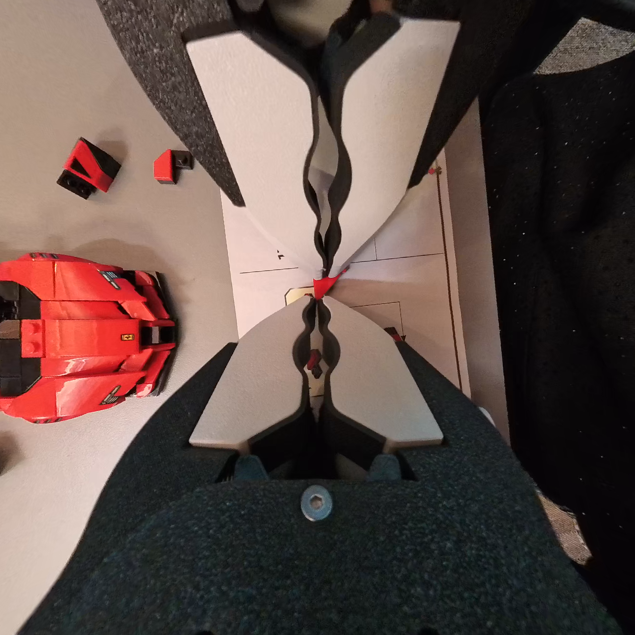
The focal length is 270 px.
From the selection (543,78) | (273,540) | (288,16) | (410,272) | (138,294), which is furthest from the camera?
(543,78)

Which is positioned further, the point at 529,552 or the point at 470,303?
the point at 470,303

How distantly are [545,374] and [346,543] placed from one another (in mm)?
175

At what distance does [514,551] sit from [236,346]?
0.085 metres

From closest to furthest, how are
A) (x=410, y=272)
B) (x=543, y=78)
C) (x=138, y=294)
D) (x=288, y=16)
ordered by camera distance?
(x=288, y=16) < (x=138, y=294) < (x=410, y=272) < (x=543, y=78)

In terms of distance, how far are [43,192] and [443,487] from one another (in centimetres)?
20.6

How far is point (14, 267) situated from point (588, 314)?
27.0cm

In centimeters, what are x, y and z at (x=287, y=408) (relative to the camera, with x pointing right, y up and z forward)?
(-0.8, -2.5, 7.2)

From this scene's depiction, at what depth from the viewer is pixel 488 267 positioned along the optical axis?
6.14 inches

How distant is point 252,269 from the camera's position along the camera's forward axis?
0.144 meters

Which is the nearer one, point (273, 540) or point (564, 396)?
point (273, 540)

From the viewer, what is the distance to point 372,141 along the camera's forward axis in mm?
79

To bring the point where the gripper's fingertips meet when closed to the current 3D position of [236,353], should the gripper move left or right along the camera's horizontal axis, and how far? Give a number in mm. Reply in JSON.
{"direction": "left", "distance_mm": 28}

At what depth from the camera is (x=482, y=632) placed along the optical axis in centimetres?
3.6

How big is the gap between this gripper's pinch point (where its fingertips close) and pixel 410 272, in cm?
5.7

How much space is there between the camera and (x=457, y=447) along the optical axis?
6.2cm

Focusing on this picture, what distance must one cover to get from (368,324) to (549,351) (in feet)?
0.424

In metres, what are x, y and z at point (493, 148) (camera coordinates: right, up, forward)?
(0.114, 0.109, 0.172)

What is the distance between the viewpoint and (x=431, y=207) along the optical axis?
0.152 metres

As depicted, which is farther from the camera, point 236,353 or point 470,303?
point 470,303

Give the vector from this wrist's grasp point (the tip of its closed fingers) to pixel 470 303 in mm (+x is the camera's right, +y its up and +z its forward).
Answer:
(89, -1, 11)

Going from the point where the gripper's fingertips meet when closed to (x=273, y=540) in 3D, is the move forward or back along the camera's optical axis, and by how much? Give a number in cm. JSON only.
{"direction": "back", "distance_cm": 9.9}

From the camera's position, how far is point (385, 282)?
0.150 metres

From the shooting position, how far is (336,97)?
7.1 cm

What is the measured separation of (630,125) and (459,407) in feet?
0.700

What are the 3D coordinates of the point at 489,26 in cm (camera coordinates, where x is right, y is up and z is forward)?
(4.0, 6.8, 6.2)

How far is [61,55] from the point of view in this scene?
133mm
